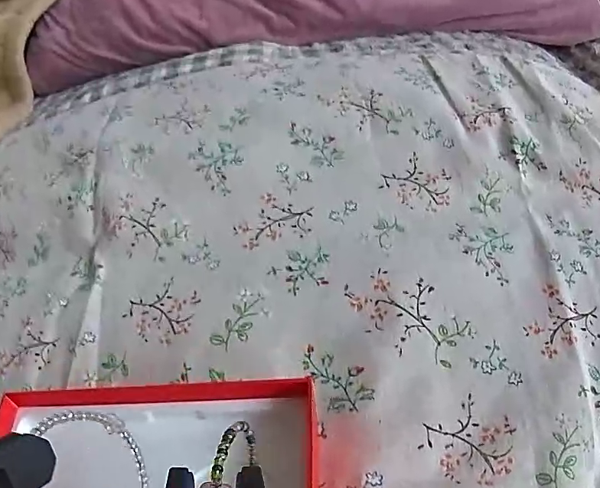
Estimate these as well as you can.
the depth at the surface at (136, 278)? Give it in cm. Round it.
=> Approx. 34 centimetres
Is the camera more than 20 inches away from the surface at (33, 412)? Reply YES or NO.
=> NO
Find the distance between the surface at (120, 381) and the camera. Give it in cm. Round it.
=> Approx. 29 centimetres
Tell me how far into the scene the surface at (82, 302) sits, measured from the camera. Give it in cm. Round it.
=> Approx. 33 centimetres
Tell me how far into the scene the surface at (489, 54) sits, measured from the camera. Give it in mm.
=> Approx. 463 millimetres
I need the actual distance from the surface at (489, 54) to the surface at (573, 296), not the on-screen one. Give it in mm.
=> Approx. 302 millimetres
